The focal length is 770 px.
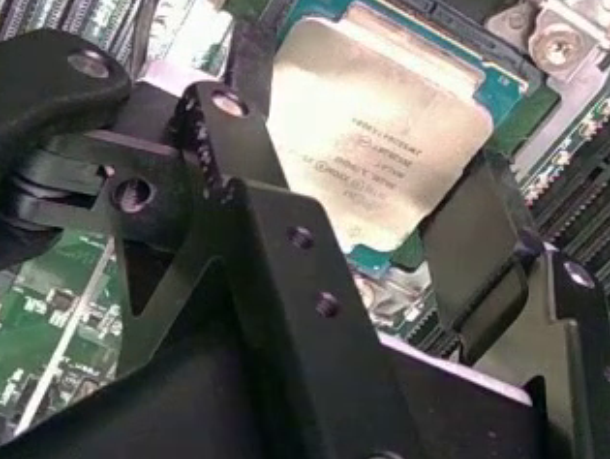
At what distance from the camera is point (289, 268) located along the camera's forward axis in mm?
81

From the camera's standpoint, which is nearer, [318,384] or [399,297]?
[318,384]

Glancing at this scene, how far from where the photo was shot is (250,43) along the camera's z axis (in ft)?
0.443

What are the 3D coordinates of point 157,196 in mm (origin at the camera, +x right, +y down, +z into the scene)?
(-20, -5, 106)

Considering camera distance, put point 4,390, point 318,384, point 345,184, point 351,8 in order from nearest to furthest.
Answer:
point 318,384, point 351,8, point 345,184, point 4,390

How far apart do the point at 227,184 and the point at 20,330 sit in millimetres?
124

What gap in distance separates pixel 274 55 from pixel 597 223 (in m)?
0.081

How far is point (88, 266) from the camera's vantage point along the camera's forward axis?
0.183 meters

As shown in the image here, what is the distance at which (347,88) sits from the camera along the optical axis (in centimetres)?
13.7

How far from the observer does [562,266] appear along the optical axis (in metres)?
0.120

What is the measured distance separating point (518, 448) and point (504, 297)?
4.1 cm

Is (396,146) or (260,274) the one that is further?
(396,146)

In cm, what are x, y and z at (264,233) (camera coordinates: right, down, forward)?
(-0.4, 0.0, 8.3)

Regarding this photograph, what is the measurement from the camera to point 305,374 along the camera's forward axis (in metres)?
0.069

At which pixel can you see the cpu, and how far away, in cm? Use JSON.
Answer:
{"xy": [384, 115], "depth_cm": 14.1}

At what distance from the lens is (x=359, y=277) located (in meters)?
0.171

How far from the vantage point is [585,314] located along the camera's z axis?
11.0 centimetres

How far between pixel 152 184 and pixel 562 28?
0.081m
